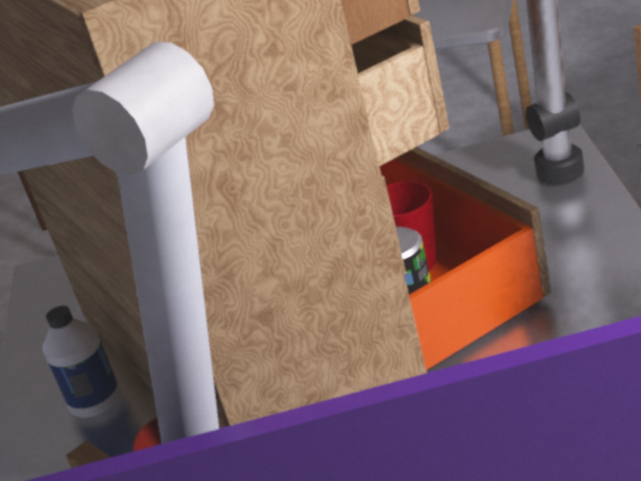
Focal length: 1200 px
Query: Estimate the distance from the camera to the spot at (114, 385). (in m) No need to be exact. Answer in JSON.
Result: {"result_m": 1.5}
Query: Looking at this photo, what's the depth of the bottle at pixel (80, 364)? (in m) No need to be exact. Answer in JSON.
Result: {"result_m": 1.5}
Query: Check: the spot at (147, 445) nearer than 3 meters to camera? Answer in JSON.
Result: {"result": true}
Query: I need to know which is nearer the camera, the spot at (197, 8) or the spot at (114, 304). Answer in JSON.
Result: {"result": "spot at (197, 8)"}
Query: What's the range from the camera to the spot at (98, 264)? (in m) No need to be exact. Answer in JSON.
Result: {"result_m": 1.5}
Query: distance from camera to the spot at (401, 318)? (in m) No need to be exact. Answer in JSON.
Result: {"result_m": 1.4}
Query: Find the distance between the spot at (544, 276) and the camera. (in m) No need to be exact. Answer in JSON.
Result: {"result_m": 1.5}
